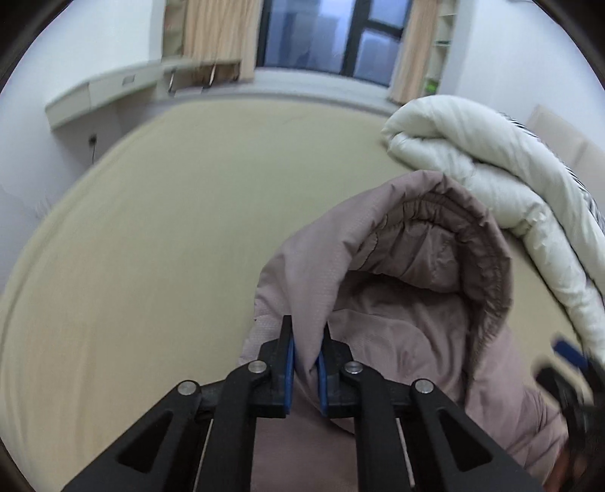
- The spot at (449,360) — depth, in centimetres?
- 18.1 centimetres
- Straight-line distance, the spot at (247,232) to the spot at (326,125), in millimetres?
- 564 millimetres
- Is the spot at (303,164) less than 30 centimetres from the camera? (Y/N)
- N
